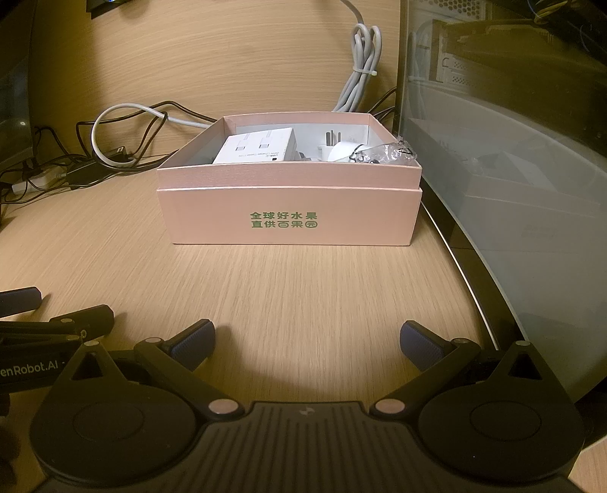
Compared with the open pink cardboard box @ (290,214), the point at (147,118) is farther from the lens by 180 millimeters.
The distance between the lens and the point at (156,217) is 264 millimeters.
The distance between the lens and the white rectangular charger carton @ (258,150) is 243 millimeters.
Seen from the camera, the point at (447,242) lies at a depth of 194 millimeters.
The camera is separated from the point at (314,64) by 343 millimeters.
